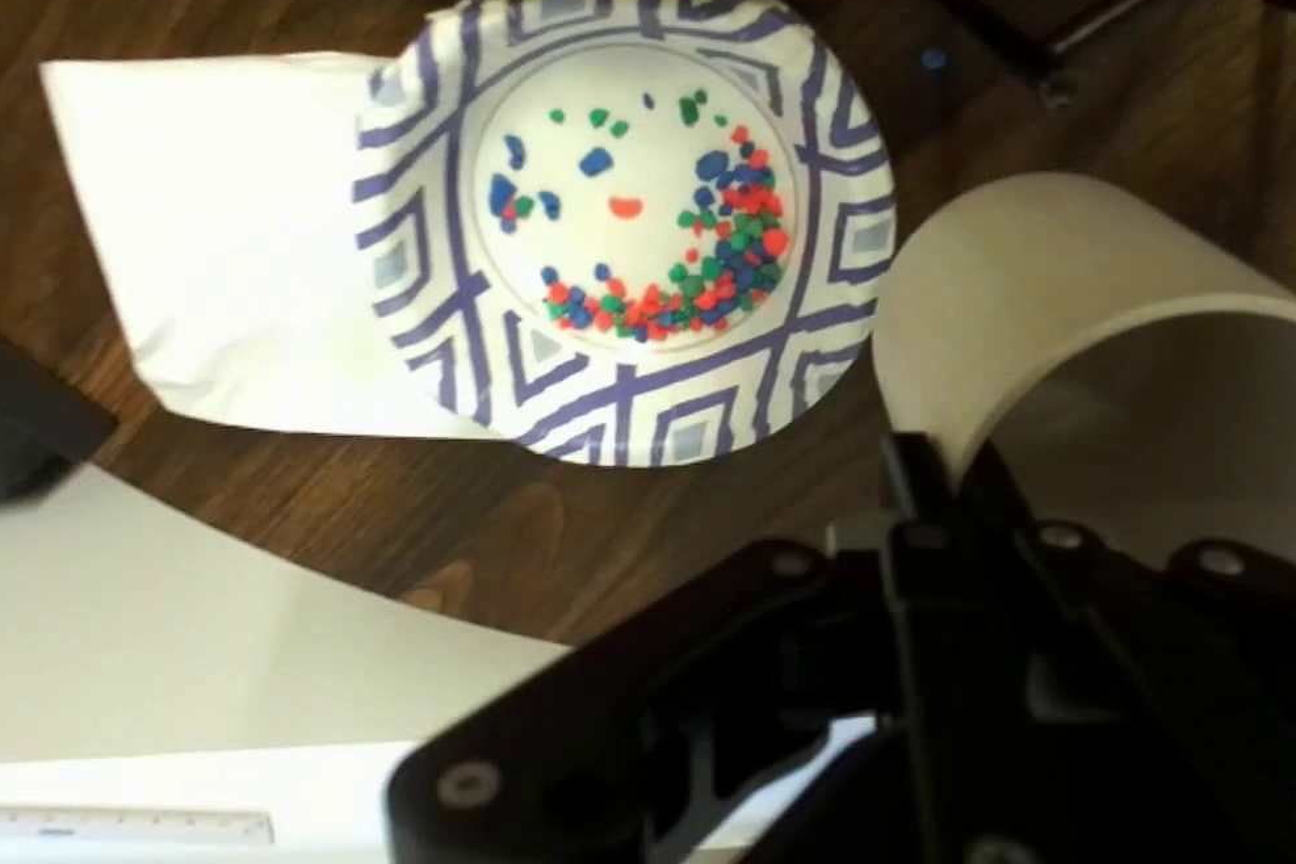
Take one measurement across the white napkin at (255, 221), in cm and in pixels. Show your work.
Actual size ≈ 12.3 cm
Opposite edges: (209, 58), (314, 431)
Apparent size = √((314 - 209)² + (431 - 58)²) = 387 px
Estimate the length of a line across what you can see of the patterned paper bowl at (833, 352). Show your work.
Actual size ≈ 14.8 cm
Opposite edges: (362, 217), (895, 229)
Apparent size = √((895 - 362)² + (229 - 217)²) = 533 px
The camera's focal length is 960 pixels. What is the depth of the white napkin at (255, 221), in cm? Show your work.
Depth = focal length · actual size / apparent size = 960 · 12.3 / 387 = 30.5 cm
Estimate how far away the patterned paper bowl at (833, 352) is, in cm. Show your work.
Depth = focal length · actual size / apparent size = 960 · 14.8 / 533 = 26.7 cm
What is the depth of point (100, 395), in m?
0.331
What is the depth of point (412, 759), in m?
0.088
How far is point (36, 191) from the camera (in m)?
0.294
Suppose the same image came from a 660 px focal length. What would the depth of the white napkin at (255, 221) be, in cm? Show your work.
Depth = focal length · actual size / apparent size = 660 · 12.3 / 387 = 21.0 cm
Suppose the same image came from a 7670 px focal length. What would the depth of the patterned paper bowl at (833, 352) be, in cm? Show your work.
Depth = focal length · actual size / apparent size = 7670 · 14.8 / 533 = 213.0 cm
